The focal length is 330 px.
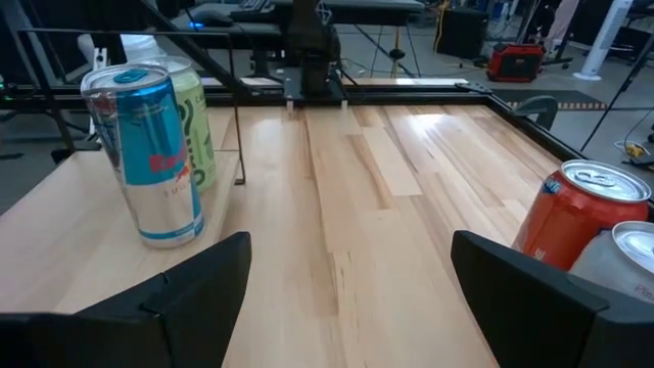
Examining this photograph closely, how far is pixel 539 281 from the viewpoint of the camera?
69 millimetres

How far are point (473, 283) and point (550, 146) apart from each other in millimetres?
554

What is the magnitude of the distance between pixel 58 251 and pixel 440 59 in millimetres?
4569

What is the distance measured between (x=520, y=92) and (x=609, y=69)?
195.2 centimetres

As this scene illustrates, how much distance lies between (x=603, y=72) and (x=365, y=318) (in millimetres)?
5286

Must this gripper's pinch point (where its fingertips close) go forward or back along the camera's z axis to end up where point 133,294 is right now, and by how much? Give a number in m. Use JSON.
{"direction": "back", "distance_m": 0.044}

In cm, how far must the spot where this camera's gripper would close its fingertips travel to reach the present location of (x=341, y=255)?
22.9

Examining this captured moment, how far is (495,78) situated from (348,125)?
367.0 cm

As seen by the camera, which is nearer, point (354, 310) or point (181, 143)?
point (181, 143)

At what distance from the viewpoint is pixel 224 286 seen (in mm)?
85

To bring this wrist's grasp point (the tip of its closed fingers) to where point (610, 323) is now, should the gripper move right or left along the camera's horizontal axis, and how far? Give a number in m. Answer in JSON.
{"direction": "right", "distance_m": 0.036}

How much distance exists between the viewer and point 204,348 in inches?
2.99

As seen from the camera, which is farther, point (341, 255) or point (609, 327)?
point (341, 255)

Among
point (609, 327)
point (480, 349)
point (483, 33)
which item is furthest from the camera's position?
point (483, 33)

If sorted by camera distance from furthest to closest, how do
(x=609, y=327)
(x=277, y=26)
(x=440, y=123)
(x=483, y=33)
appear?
(x=483, y=33)
(x=277, y=26)
(x=440, y=123)
(x=609, y=327)

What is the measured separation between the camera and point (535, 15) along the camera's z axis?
3.759 m

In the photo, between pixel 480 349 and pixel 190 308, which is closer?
pixel 190 308

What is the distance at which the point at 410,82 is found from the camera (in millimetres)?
764

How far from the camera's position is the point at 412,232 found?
0.364m

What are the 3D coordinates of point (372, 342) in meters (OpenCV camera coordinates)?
(0.038, 0.122, 0.256)

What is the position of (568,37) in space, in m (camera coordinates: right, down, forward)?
(2.745, -1.671, 3.680)

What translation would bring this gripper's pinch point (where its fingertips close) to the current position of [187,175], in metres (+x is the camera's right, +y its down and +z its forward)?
(-0.115, -0.027, 0.143)

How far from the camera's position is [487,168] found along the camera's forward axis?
0.488m

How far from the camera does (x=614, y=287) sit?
179mm

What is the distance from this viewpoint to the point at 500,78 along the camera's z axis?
3588 millimetres

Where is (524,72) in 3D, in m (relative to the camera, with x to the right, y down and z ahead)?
(2.174, -1.236, 3.559)

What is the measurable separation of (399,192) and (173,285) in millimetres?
381
